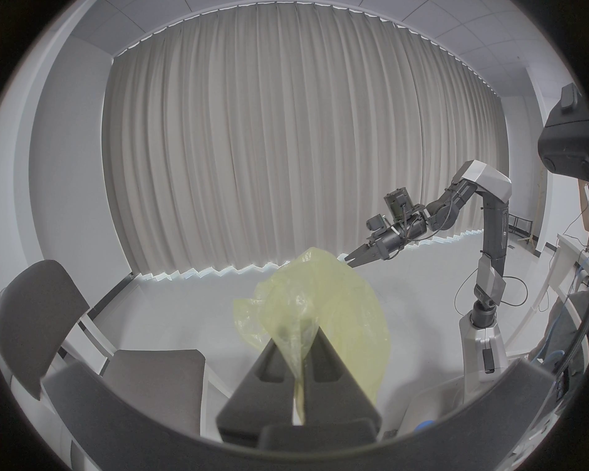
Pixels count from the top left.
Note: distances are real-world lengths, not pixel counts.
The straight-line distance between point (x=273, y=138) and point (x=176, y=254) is 146 centimetres.
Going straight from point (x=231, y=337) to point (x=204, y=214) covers 103 centimetres.
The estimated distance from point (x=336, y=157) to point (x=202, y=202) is 122 centimetres.
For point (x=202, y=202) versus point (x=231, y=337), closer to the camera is point (x=231, y=337).
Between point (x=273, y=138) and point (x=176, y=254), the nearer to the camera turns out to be point (x=273, y=138).
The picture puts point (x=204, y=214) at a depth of 132 centimetres.
